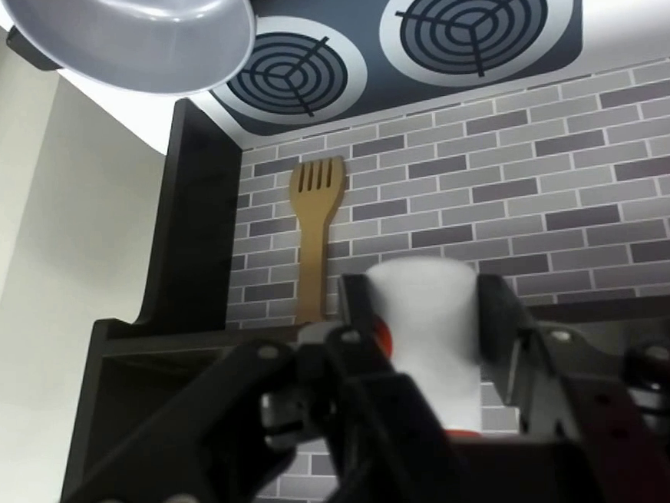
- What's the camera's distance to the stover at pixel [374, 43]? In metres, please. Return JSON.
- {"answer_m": 0.37}
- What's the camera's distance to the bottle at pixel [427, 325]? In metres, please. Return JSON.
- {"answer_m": 0.16}
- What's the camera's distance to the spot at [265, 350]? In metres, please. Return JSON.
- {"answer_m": 0.12}
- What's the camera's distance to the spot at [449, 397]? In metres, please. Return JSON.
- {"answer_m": 0.16}
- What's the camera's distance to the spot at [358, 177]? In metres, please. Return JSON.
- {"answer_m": 0.44}
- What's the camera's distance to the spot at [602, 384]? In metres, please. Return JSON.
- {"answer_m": 0.10}
